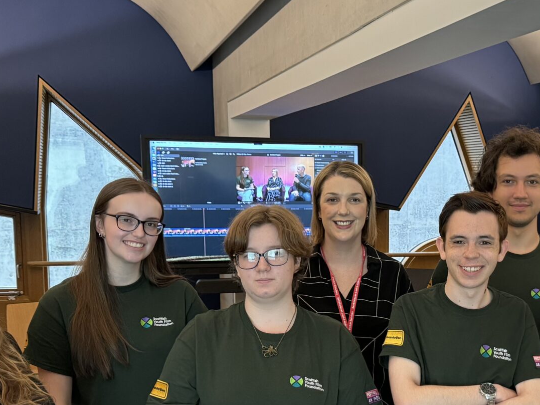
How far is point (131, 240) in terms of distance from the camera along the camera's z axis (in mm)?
2200

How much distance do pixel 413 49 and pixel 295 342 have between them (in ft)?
6.21

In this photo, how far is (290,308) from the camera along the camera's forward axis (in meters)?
1.96

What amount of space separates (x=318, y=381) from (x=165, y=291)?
62cm

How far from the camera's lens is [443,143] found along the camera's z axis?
772 centimetres

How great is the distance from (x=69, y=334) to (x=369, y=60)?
6.79ft

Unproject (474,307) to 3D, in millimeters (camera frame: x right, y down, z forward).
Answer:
(532, 271, 1930)

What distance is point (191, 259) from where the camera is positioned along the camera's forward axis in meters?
5.72

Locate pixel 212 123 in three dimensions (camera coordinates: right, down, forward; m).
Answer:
(-0.52, -0.75, 7.79)

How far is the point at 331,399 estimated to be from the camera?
186 cm

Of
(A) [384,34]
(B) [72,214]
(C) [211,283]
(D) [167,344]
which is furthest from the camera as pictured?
(B) [72,214]

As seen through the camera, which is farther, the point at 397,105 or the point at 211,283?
the point at 397,105

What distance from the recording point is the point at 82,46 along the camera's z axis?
24.6 ft

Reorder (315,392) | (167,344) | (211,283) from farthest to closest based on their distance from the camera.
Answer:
(211,283)
(167,344)
(315,392)

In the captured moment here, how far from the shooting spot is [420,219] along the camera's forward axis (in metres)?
7.81

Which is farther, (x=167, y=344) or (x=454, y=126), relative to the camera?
(x=454, y=126)

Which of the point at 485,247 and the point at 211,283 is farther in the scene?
the point at 211,283

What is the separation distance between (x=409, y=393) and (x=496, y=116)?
6480 mm

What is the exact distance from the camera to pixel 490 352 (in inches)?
73.1

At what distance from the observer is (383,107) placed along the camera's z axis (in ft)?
25.1

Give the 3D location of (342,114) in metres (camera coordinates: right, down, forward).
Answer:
(0.73, -0.85, 7.61)

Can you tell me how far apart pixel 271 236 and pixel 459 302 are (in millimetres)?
519

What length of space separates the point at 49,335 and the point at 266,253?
2.29 ft
